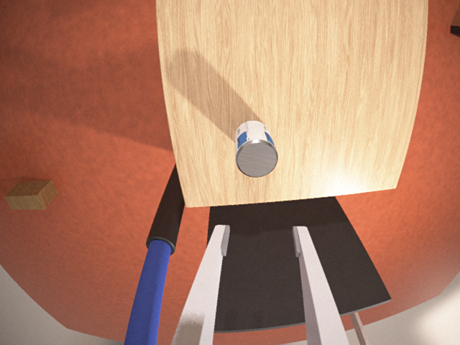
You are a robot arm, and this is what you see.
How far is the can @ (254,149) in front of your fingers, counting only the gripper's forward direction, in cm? 26.3
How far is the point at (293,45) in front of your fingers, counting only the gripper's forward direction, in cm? 37.6
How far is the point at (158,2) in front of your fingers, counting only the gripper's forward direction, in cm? 34.2
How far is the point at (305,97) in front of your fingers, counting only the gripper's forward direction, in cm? 38.3
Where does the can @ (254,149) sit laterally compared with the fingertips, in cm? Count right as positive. -1.1
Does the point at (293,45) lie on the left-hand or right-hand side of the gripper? right
